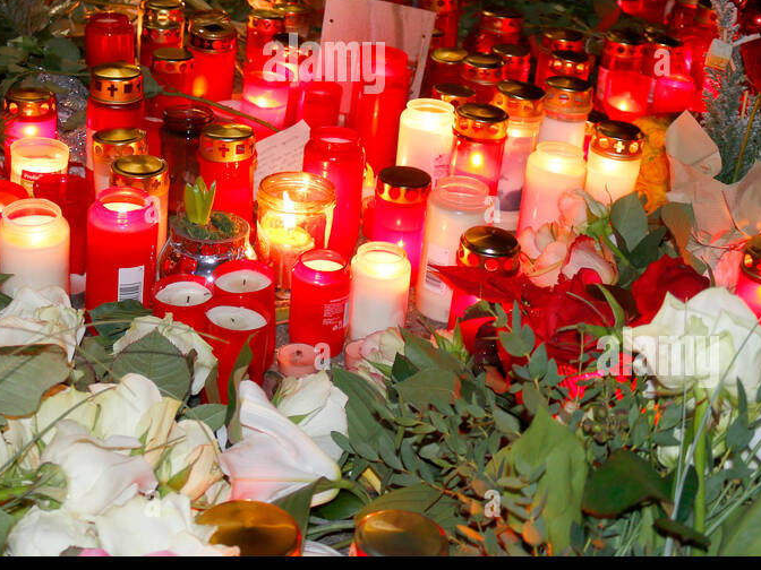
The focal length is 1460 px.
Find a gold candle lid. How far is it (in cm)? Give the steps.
Location: (254, 528)
Edges: (199, 515), (302, 540)
Size in pixels = sqrt((302 - 199)^2 + (540 - 515)^2) = 106 px
Actual size: about 6.4 cm
Distance from the camera = focal length * actual size / size in pixels = 1460 * 6.4 / 106 = 88.2 cm
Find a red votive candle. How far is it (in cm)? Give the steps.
Location: (121, 247)
Edges: (111, 303), (128, 188)
Size in pixels = sqrt((128 - 111)^2 + (303 - 188)^2) = 116 px
Actual size: about 9.6 cm
Distance from the camera = focal length * actual size / size in pixels = 1460 * 9.6 / 116 = 120.8 cm
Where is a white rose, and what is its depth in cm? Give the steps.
Location: (155, 529)
Edges: (94, 524), (236, 550)
Size in pixels = sqrt((236 - 94)^2 + (550 - 524)^2) = 144 px
Actual size: about 8.4 cm
Distance from the camera = focal length * actual size / size in pixels = 1460 * 8.4 / 144 = 85.2 cm
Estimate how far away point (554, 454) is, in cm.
84.1
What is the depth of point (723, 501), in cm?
86.3
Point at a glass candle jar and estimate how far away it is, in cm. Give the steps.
Location: (446, 236)
Edges: (426, 316), (465, 176)
Size in pixels = sqrt((465 - 426)^2 + (316 - 176)^2) = 145 px
Actual size: about 13.2 cm
Distance from the camera = focal length * actual size / size in pixels = 1460 * 13.2 / 145 = 132.9 cm
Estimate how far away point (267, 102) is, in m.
1.551
